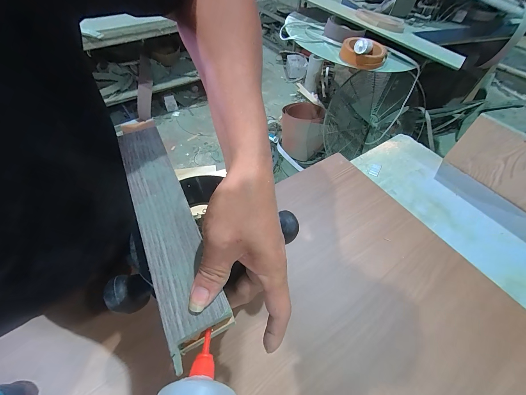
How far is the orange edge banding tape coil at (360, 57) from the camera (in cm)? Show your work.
Opposite edges: (339, 53), (387, 53)
Physical size ≈ 21.8 cm
Size in pixels = 387 - 339 = 48 px
Focal length ≈ 230 px
Distance = focal length * physical size / size in pixels = 230 * 21.8 / 48 = 104.5 cm
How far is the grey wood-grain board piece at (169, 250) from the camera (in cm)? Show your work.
Opposite edges: (118, 136), (182, 372)
Physical size ≈ 27.4 cm
Size in pixels = sqrt((182 - 118)^2 + (372 - 136)^2) = 245 px
Distance = focal length * physical size / size in pixels = 230 * 27.4 / 245 = 25.7 cm
